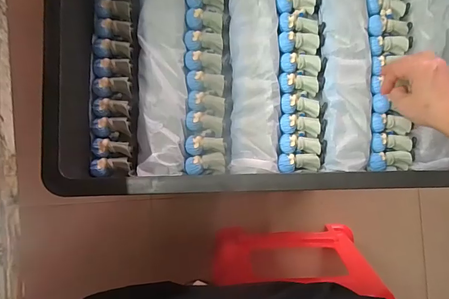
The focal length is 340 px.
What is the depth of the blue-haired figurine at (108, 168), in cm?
45.1
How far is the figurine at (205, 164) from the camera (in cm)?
46.6
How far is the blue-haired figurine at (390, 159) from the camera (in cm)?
47.2
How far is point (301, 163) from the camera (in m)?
0.459
